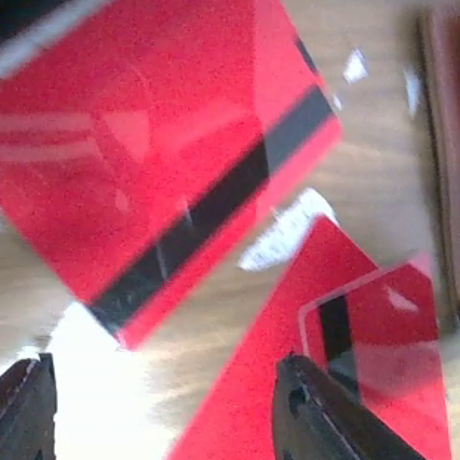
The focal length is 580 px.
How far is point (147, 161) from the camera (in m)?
0.14
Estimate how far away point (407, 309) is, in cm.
18.3
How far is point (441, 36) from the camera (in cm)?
17.5
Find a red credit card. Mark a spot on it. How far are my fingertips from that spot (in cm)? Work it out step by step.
Where the fingertips would meet: pixel (163, 394), depth ≈ 9.5 cm
Red credit card: pixel (153, 135), depth ≈ 13.8 cm
Forward = object depth − fingertip depth = 13.8 − 9.5 = 4.3 cm
Right of the fingertips ≈ -0.2 cm
Down from the fingertips ≈ -4.6 cm
Total distance = √(forward² + right² + down²) = √(4.3² + (-0.2)² + (-4.6)²) = 6.3 cm
